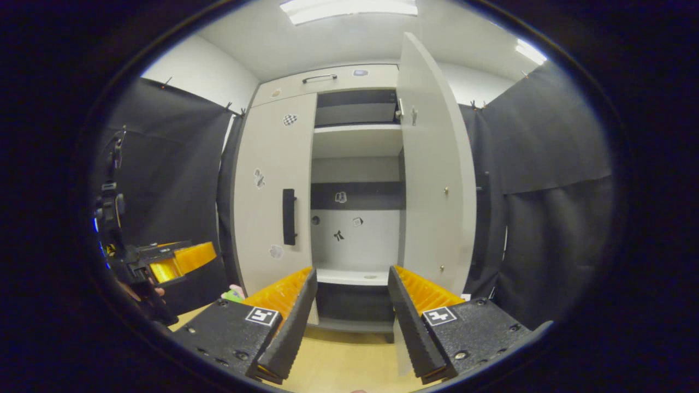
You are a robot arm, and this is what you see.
Tell me how far into the scene point <367, 184> sits, measured from the camera. (in mm) No need to be exact.
583 mm.

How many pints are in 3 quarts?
6 pints

For the dark vertical handle at <289, 216> and the slim handle at <319, 78>, whose distance to the camera is larger?
The slim handle.

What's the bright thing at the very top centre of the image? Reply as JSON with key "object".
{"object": "ceiling light"}

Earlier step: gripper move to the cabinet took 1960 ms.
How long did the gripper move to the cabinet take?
1960 ms

From the camera's point of view, is point <491, 153> more than 1700 mm away? Answer yes or no.
No.

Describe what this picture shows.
A fisheye view past a black and orange gripper of a tall pale cabinet with its right door open, standing between black fabric sheets.

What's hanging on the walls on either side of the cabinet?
Black fabric sheets are hanging on the walls on both sides of the cabinet.

Of the shelves at <355, 134> and the point at <355, 229>, which one is farther from the camera?
The point at <355, 229>.

